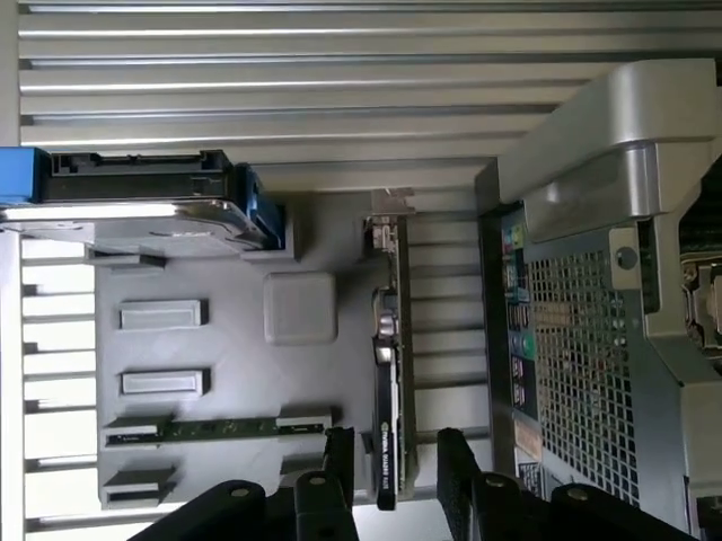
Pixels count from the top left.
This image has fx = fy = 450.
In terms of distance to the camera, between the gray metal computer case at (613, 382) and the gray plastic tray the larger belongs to the gray plastic tray.
